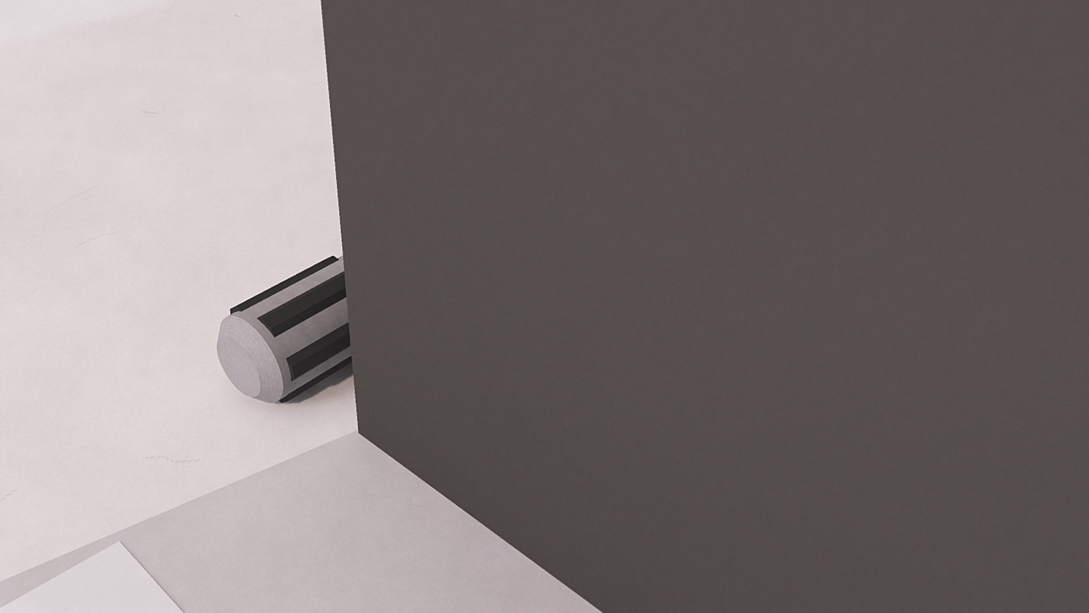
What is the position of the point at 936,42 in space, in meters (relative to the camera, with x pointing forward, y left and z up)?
(0.096, -0.035, 0.024)

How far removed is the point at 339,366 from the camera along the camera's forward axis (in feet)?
0.721

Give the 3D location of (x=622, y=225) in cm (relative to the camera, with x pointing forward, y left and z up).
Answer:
(13.2, -1.0, 1.0)

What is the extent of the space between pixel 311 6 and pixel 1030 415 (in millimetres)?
345

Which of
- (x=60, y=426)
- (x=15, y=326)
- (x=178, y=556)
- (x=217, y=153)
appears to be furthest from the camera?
(x=217, y=153)

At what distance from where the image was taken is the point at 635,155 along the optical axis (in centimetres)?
12.6

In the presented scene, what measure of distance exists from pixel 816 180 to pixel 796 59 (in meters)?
0.013

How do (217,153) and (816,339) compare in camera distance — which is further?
(217,153)

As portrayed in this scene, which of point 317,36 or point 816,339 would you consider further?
point 317,36

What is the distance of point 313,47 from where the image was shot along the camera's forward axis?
36.6 centimetres

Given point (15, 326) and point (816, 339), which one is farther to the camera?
point (15, 326)

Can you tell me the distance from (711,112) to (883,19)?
0.023 metres

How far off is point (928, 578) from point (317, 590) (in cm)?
9.8

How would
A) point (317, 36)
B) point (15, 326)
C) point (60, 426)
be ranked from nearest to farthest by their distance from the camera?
point (60, 426)
point (15, 326)
point (317, 36)

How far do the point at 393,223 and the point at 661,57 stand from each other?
0.063 meters

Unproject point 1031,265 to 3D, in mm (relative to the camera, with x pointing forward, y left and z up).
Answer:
(98, -45, 4)

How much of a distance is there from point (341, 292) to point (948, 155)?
14.0cm

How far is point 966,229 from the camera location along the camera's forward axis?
10.1cm

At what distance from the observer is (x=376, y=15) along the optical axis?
0.486 feet

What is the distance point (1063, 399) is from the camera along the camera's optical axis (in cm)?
10.2

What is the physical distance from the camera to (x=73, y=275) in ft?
0.818

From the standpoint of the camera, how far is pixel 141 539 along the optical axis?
182mm

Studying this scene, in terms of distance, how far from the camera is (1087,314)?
9.7cm
